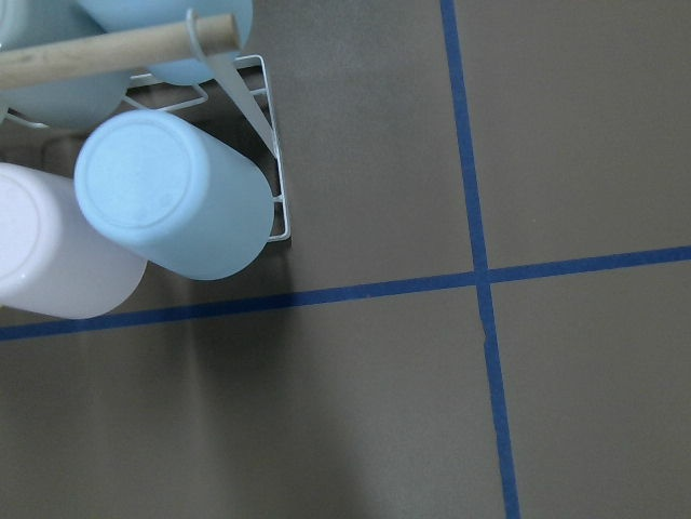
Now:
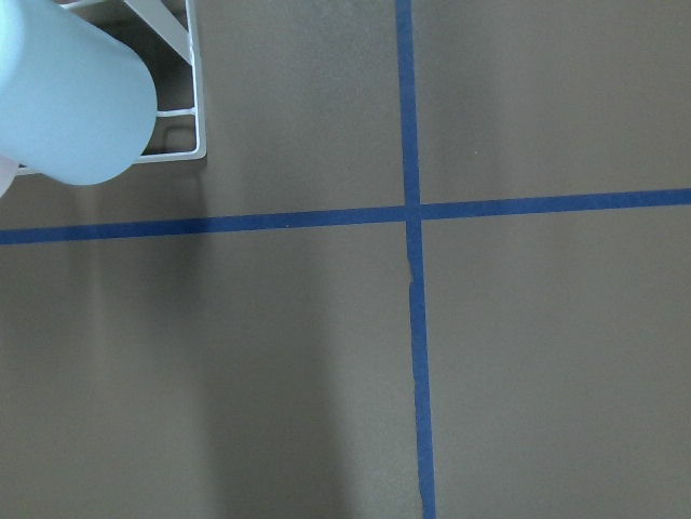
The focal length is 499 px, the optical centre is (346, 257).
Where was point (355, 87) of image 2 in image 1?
[422, 168]
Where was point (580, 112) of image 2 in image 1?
[621, 181]
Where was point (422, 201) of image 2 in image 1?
[490, 266]
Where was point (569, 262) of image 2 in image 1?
[625, 313]
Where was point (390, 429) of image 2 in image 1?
[476, 480]
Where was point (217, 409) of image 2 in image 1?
[312, 472]
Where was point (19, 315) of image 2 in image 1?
[118, 395]
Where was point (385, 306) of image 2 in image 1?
[463, 364]
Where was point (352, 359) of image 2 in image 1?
[436, 416]
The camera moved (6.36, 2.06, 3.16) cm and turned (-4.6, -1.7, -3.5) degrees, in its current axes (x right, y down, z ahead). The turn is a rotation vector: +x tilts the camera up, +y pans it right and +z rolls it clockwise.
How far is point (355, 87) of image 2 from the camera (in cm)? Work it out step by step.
Same point in image 1: (422, 168)
Lens distortion: small
Corrected for the turn = (422, 168) rotated by (4.6, 1.7, 3.5) degrees = (445, 131)
Disparity in x = 445 - 355 = 90 px
Pixels from centre = 445 - 346 = 99 px
Depth = (focal length * move right - pixels from centre * move ahead) / disparity = (499 * 6.36 - 99 * 3.16) / 90 = (3173.64 - 312.84) / 90 = 2860.8 / 90 = 31.8 cm
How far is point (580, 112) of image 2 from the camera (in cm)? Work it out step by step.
Same point in image 1: (621, 181)
Lens distortion: small
Corrected for the turn = (621, 181) rotated by (4.6, 1.7, 3.5) degrees = (650, 156)
Disparity in x = 650 - 580 = 70 px
Pixels from centre = 650 - 346 = 304 px
Depth = (focal length * move right - pixels from centre * move ahead) / disparity = (499 * 6.36 - 304 * 3.16) / 70 = (3173.64 - 960.64) / 70 = 2213 / 70 = 31.6 cm
